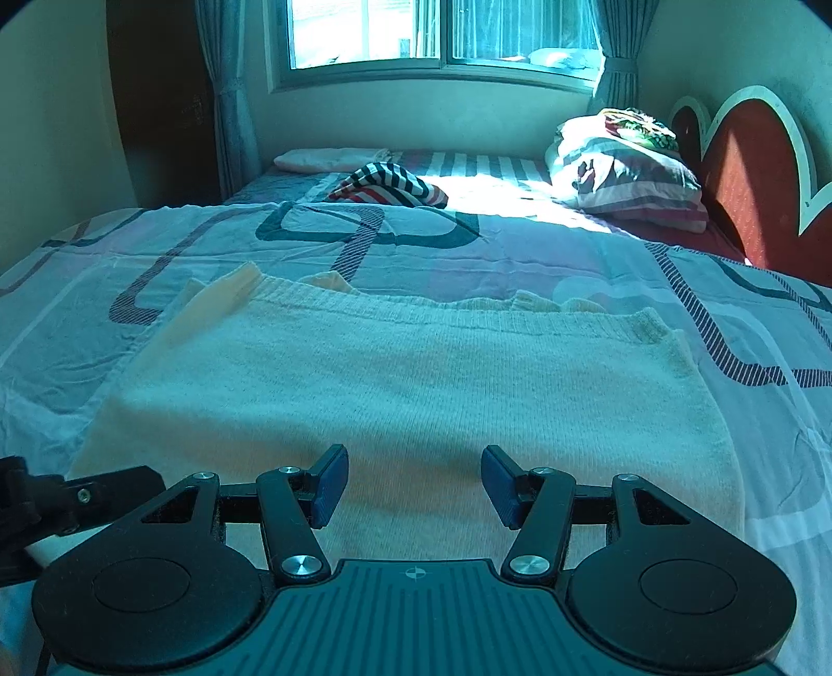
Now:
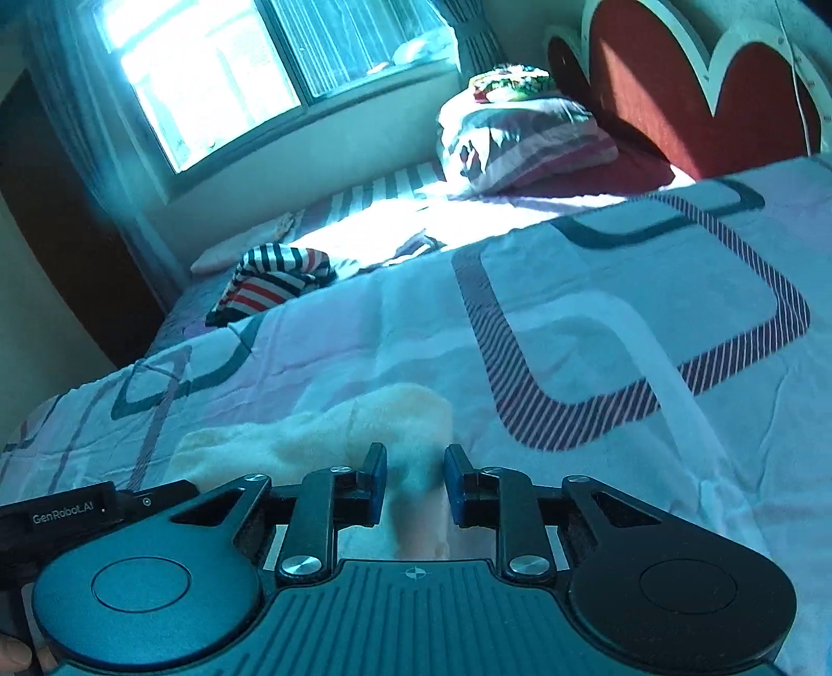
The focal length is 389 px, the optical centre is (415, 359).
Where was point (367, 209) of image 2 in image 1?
[471, 177]
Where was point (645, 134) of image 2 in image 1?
[733, 223]
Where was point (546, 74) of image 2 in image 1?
[674, 136]
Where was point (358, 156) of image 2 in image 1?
[470, 127]
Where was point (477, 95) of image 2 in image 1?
[608, 125]
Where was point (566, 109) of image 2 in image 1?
[682, 174]
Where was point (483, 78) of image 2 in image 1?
[616, 113]
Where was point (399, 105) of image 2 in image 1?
[527, 100]
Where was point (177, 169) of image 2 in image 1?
[293, 65]
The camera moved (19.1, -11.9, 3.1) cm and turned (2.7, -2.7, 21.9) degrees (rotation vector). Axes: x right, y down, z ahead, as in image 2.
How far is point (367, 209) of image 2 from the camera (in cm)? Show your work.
In image 1: (471, 177)
Lens distortion: too large to triangulate
Depth by eye ≈ 133.9 cm
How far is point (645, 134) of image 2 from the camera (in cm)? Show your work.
In image 1: (733, 223)
Lens distortion: too large to triangulate
Depth by eye ≈ 93.5 cm
